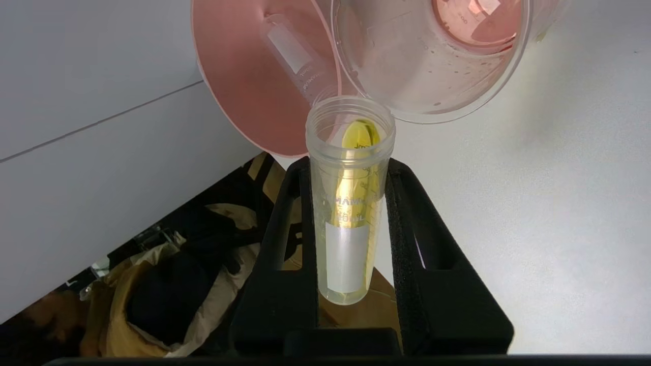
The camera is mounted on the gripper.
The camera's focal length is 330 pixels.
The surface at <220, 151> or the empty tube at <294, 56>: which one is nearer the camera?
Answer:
empty tube at <294, 56>
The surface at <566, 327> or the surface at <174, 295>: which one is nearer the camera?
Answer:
surface at <566, 327>
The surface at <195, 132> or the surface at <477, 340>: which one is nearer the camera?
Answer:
surface at <477, 340>
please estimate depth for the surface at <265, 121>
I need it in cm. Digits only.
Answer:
30.0
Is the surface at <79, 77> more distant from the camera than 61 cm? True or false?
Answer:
False
